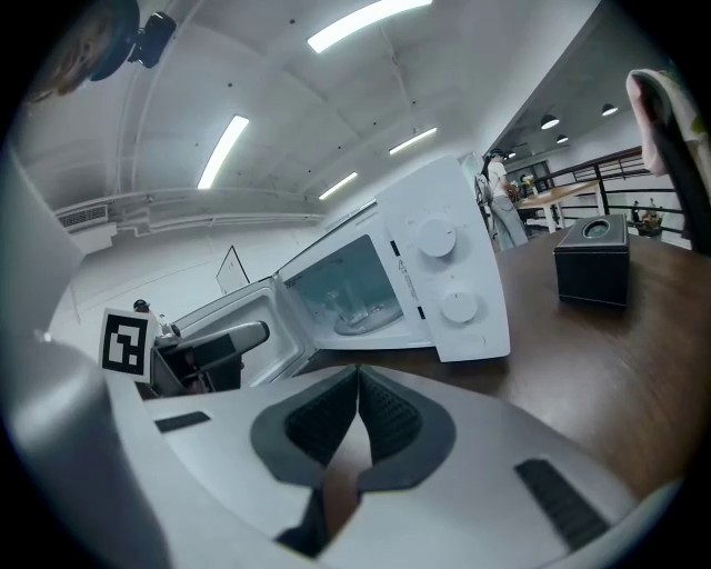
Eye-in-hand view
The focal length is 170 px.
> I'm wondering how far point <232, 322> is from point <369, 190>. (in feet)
About 18.2 feet.
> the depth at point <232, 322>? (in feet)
About 1.0 feet.
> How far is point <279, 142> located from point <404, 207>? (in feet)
About 13.8 feet.
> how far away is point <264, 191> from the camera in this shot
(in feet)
About 11.6 feet.
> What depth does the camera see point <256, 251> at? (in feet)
About 11.6 feet.
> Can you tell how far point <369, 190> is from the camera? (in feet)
About 16.1 feet.
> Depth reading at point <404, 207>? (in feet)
About 0.6 feet.
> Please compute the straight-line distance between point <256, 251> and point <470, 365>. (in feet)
About 14.1 feet.
